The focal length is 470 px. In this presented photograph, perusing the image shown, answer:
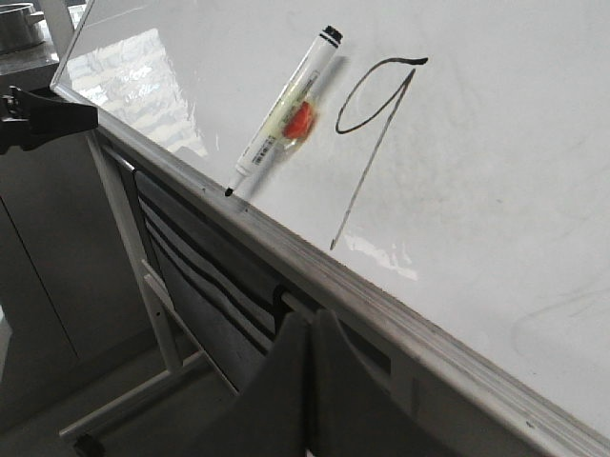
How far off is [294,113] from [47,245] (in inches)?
38.54

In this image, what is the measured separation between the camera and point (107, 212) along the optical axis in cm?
114.0

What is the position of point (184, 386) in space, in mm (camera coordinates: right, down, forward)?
(-354, 477, 1336)

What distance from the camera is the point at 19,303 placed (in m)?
1.111

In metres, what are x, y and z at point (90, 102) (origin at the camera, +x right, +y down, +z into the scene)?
(-0.301, -0.160, 0.648)

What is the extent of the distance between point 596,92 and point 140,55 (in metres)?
0.518

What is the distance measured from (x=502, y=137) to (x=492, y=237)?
0.172 ft

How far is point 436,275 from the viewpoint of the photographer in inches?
9.52

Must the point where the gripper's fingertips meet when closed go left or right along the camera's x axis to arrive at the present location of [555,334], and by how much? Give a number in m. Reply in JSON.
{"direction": "right", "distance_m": 0.104}

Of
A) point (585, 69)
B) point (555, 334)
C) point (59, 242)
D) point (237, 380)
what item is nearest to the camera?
point (555, 334)

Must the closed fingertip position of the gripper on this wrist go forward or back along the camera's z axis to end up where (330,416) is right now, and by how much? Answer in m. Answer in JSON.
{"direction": "back", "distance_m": 0.048}

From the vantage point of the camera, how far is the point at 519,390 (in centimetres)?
20.2

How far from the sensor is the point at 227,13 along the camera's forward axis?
0.464 m

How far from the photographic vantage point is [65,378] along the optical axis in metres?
1.252

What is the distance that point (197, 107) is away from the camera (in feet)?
1.483

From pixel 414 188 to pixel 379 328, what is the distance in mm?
81

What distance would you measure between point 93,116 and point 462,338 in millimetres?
384

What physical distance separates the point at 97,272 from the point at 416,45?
3.632 feet

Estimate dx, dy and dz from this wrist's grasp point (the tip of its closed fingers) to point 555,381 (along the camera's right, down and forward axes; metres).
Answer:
(0.102, 0.036, 0.078)

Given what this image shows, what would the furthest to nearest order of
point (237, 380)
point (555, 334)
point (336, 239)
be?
point (237, 380) > point (336, 239) > point (555, 334)

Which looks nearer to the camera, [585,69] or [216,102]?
[585,69]

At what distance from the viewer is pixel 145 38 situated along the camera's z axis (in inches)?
22.93

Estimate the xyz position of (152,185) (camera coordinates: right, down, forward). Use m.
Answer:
(-0.187, -0.040, 0.558)

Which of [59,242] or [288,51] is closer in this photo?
[288,51]

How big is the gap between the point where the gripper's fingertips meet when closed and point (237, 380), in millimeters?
549

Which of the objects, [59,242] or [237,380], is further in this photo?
[59,242]

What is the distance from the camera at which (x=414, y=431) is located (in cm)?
6.5
